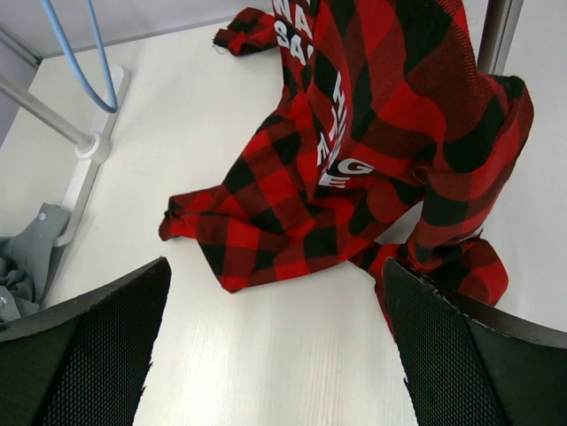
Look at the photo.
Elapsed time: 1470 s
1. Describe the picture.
A crumpled red and black checked cloth with white lettering lies on a white surface in front of two dark gripper fingers, with a bit of grey fabric at the left.
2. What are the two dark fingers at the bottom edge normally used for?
Gripping and picking up objects
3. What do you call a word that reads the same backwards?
A palindrome
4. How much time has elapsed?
The elapsed time is 1470 seconds.
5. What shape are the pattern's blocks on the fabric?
Square
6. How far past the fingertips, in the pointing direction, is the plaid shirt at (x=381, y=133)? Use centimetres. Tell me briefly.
9.2 cm from the fingertips.
